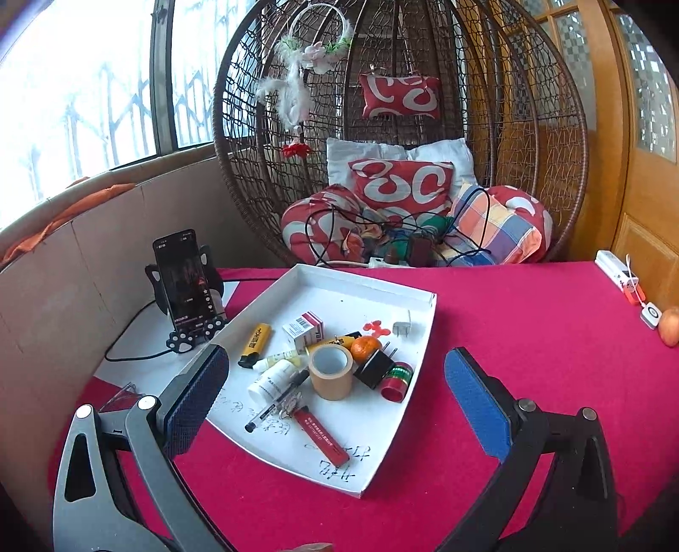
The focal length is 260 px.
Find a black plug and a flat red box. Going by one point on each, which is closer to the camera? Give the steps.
Black plug: pixel (374, 368), depth: about 28.2 cm
Flat red box: pixel (321, 435), depth: about 23.2 cm
Compare the depths: 23.2 < 28.2
Closer: flat red box
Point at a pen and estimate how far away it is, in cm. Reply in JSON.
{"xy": [278, 401], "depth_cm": 24.2}
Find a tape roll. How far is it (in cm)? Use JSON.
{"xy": [331, 372], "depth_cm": 26.9}
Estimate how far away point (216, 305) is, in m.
0.392
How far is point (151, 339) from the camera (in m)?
0.362
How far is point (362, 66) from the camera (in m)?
0.759
